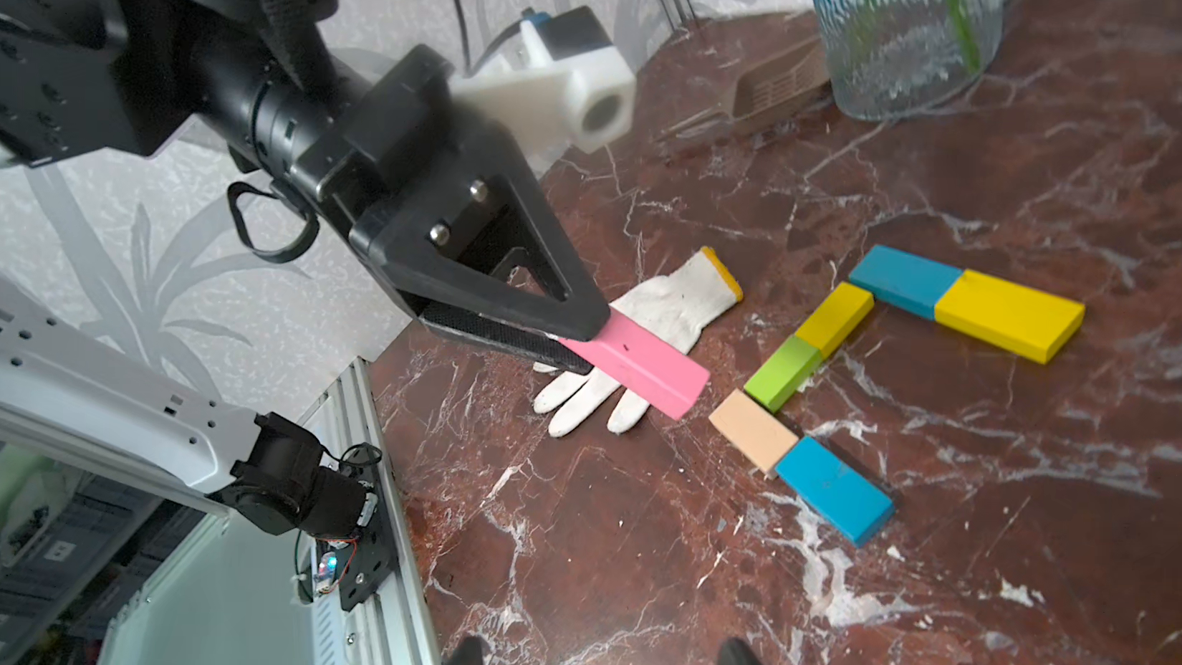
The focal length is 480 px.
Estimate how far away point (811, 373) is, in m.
0.337
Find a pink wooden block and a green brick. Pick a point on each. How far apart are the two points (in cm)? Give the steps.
Pink wooden block: pixel (630, 352), depth ≈ 18.0 cm
Green brick: pixel (796, 358), depth ≈ 33.5 cm
Gap in the image plane ≈ 12.6 cm
Depth gap = 33.5 - 18.0 = 15.5 cm
Straight-line distance = √(gap in the image plane² + depth gap²) = √(12.6² + 15.5²) = 20.0 cm
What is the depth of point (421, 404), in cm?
60.4
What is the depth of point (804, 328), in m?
0.344
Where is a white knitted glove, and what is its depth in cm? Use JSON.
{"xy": [678, 302], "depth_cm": 43.4}
